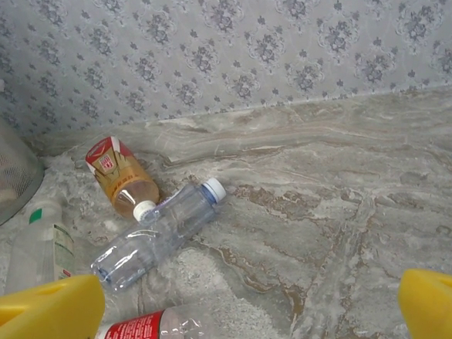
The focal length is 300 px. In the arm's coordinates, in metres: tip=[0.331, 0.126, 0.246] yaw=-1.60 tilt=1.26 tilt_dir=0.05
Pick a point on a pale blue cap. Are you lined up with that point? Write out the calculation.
Pale blue cap: at (216, 189)
Spot straight below the gripper: below the image
Gap right in the image ≈ -0.088 m
Gap up in the image ≈ 0.228 m
Image right, in the arm's axes = (cos(yaw), sin(yaw)) = (cos(-1.60), sin(-1.60)) = (-0.029, -1.000)
Image up, in the arm's axes = (-sin(yaw), cos(yaw)) = (1.000, -0.029)
Move = gap right * image right + gap up * image up = -0.088 * (-0.029, -1.000) + 0.228 * (1.000, -0.029) = (0.231, 0.081) m
Goal = tip + move = (0.331, 0.126) + (0.231, 0.081) = (0.562, 0.207) m
Distance to move = sqrt(0.231^2 + 0.081^2) = 0.245 m
Lined up (within 0.02 m)? 0.245 >= 0.02, so no
